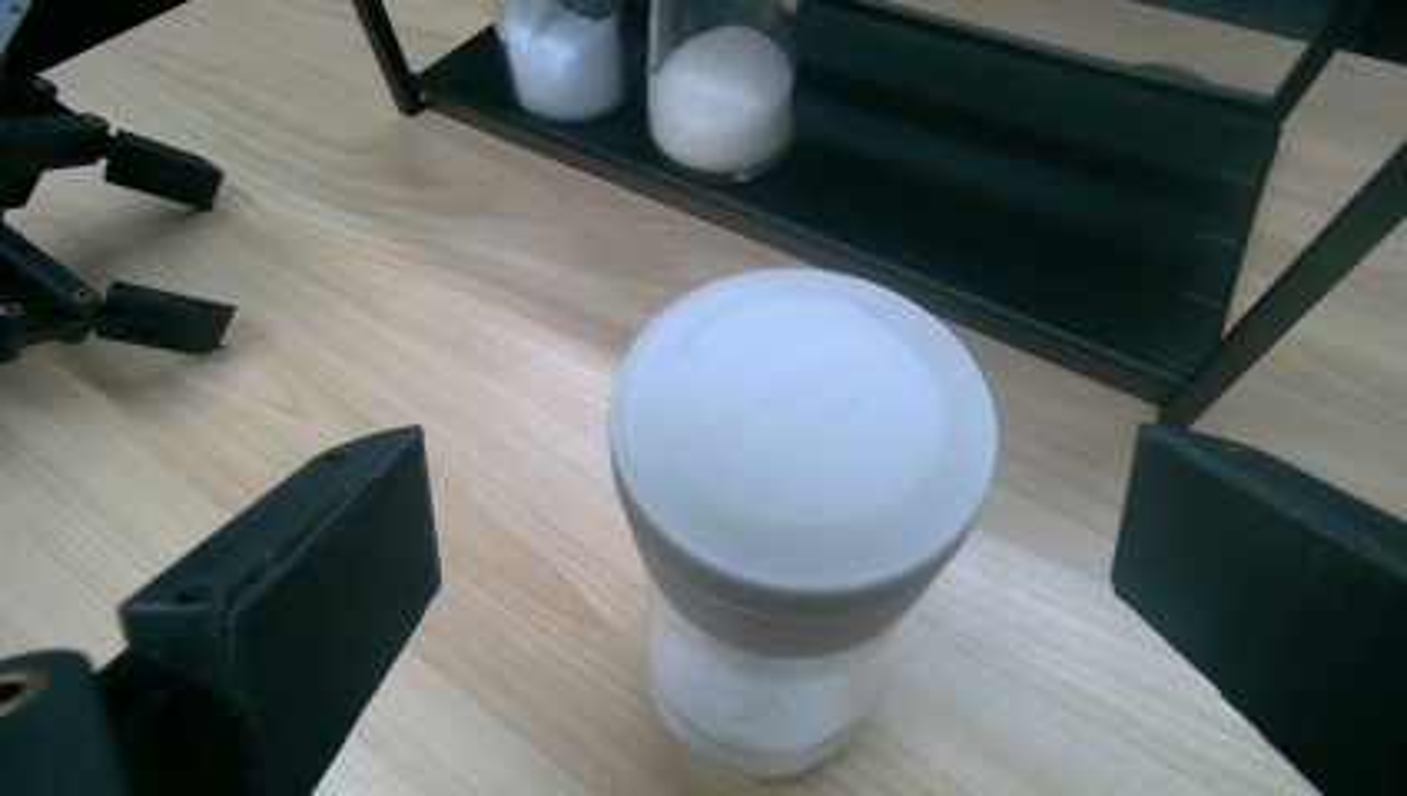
From the viewpoint of this photo, the white-capped jar is 0.095 m away.
From the image, the width of the white-capped jar is estimated at 0.049 m.
